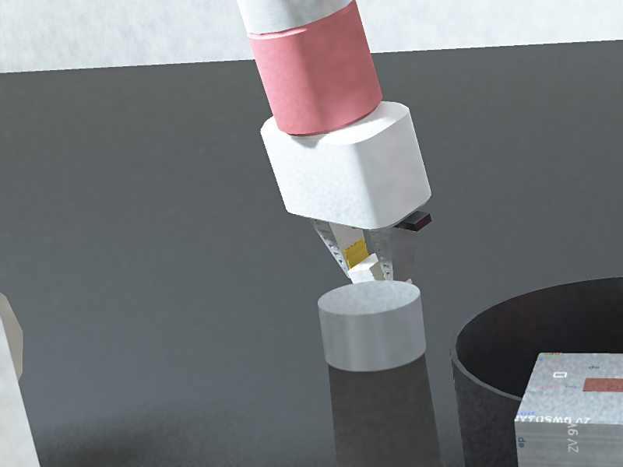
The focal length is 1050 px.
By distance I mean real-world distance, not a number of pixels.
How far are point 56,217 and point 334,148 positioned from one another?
1091 mm

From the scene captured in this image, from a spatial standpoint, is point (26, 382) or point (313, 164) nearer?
point (313, 164)

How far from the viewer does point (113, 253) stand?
1340 mm

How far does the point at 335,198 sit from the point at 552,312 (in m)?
0.158

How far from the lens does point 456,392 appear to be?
1.836 feet

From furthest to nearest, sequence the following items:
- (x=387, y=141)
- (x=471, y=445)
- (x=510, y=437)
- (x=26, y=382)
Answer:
(x=26, y=382) > (x=387, y=141) > (x=471, y=445) > (x=510, y=437)

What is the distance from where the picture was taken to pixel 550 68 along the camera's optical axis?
2.520 meters

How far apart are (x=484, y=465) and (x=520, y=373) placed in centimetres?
12.3

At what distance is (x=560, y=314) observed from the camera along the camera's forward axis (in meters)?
0.652

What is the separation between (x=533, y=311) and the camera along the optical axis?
64.6 cm

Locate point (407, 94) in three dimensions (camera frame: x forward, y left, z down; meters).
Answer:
(2.411, -0.220, -0.318)

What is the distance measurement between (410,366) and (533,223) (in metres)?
0.947

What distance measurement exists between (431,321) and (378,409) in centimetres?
65.5

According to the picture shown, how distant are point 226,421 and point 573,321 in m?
0.282

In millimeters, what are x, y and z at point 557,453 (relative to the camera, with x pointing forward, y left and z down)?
(369, -86, 77)

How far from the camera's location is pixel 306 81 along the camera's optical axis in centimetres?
57.5

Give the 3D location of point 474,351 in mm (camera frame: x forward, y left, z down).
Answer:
(613, -95, 69)

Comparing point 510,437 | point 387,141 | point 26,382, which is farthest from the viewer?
point 26,382

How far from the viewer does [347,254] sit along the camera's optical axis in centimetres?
66.2

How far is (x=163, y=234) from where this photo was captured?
55.19 inches

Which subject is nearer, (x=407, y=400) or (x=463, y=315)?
(x=407, y=400)

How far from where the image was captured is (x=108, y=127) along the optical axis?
2.538 meters
